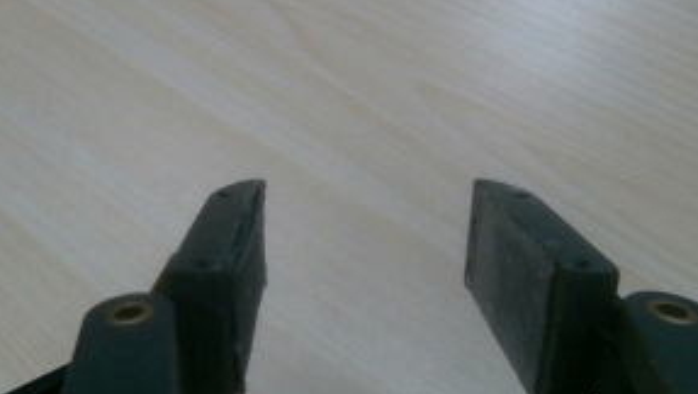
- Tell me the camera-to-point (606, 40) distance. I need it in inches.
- 10.9 in
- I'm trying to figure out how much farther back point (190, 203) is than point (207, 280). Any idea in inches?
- 5.8 in
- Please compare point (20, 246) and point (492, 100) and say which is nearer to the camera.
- Point (20, 246)
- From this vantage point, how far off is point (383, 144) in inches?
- 9.4 in
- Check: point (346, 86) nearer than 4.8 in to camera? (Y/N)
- N
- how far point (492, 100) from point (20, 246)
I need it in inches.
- 8.6 in
